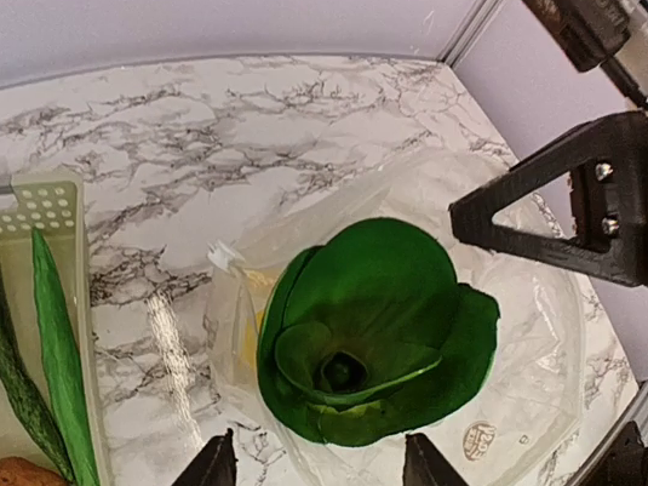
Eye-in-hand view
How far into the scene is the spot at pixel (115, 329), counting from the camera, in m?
0.318 m
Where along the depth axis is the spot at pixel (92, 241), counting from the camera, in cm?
34.7 cm
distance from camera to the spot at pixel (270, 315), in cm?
15.6 cm
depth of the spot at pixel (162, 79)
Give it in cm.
47.3 cm
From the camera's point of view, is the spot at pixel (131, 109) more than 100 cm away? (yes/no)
no
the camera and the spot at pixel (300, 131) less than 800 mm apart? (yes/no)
yes
